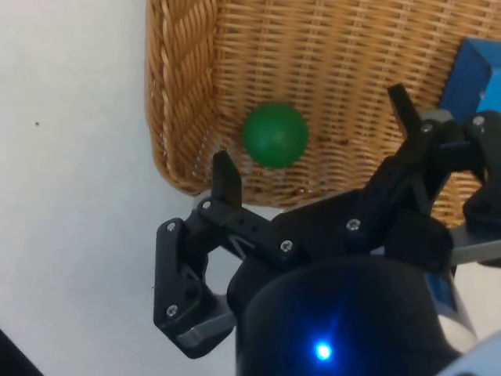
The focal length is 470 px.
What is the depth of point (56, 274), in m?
0.449
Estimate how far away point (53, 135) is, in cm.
35.9
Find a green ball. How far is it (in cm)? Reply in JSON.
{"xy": [275, 135], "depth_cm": 30.7}
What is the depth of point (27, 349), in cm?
52.0
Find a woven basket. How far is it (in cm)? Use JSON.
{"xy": [175, 94], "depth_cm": 27.7}
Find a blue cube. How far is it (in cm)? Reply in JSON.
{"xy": [474, 71], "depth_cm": 27.2}
